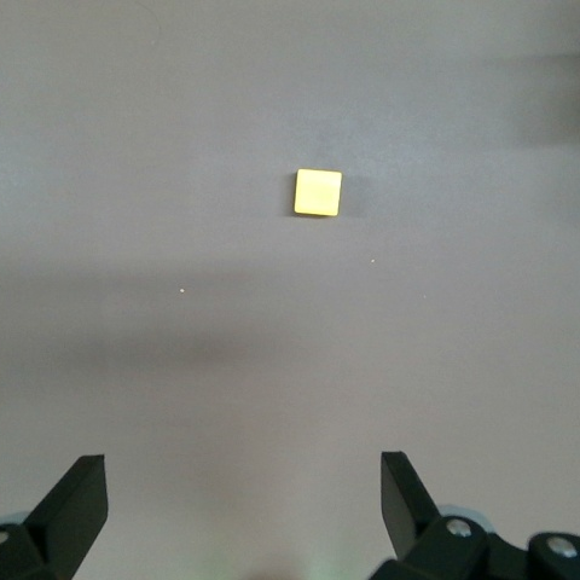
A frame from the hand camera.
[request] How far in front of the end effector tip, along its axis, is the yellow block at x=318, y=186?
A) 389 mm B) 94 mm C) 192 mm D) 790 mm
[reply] A
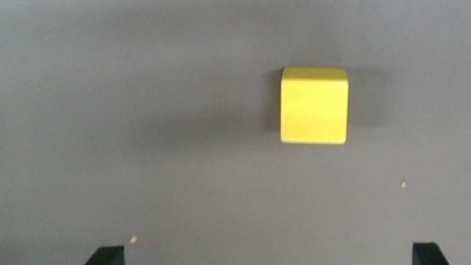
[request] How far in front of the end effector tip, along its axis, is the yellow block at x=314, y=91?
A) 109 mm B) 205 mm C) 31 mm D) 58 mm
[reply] B
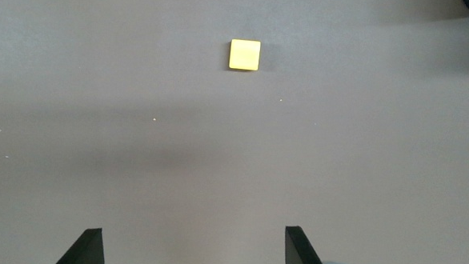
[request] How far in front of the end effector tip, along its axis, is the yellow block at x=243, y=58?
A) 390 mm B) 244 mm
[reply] A
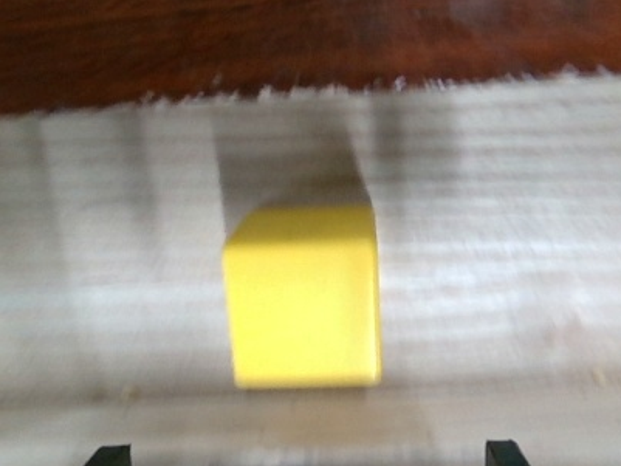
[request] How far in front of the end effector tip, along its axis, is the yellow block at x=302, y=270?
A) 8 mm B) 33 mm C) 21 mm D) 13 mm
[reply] B
